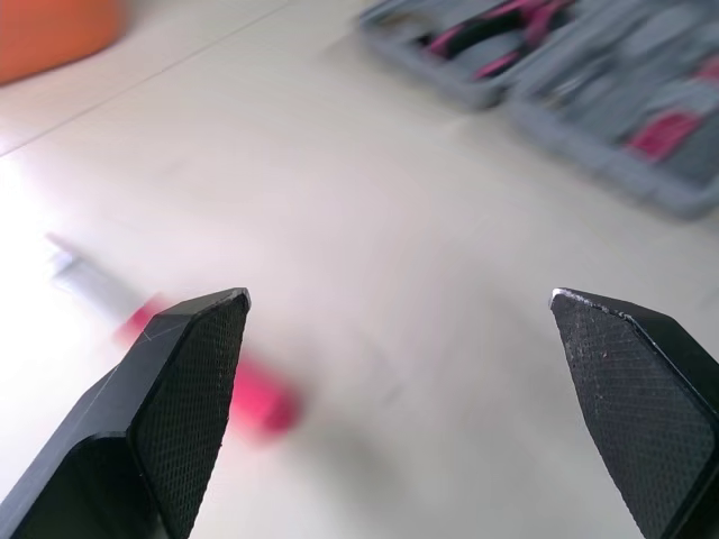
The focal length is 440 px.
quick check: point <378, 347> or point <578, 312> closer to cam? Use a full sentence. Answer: Point <378, 347> and point <578, 312> differ in depth, and the closer of them is point <578, 312>.
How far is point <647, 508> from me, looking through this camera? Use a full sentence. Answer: Along the camera's viewing axis, point <647, 508> is 6.8 centimeters out.
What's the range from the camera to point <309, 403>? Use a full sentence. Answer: The distance from the camera to point <309, 403> is 18.1 centimeters.
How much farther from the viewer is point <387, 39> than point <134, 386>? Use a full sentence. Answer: Along the depth axis, point <387, 39> lies beyond point <134, 386> by 23.4 centimeters.
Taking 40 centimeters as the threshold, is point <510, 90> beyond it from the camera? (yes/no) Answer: no
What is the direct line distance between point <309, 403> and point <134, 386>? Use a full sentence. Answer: As the crow flies, point <309, 403> to point <134, 386> is 12.6 centimeters.
